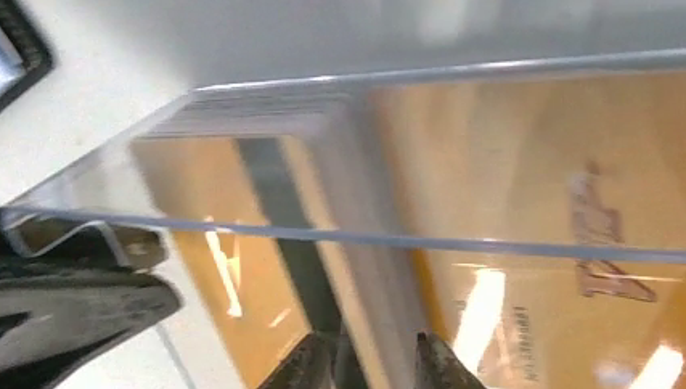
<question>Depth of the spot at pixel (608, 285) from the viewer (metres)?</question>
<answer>Around 0.14 metres.</answer>
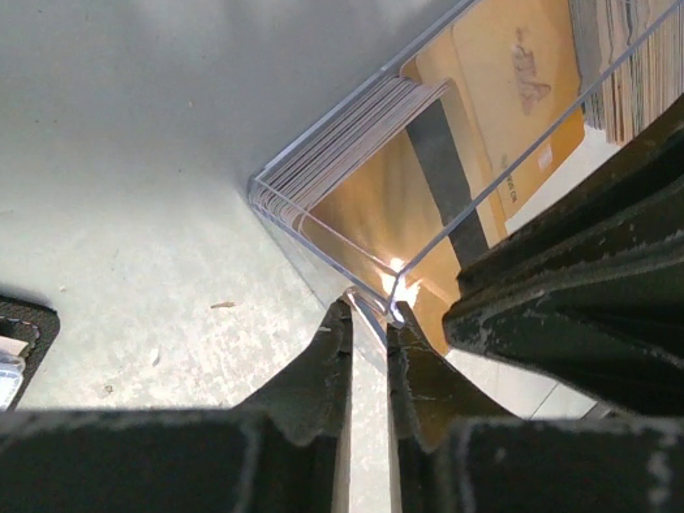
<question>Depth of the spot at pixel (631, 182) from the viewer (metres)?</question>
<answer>Around 0.11 metres.</answer>
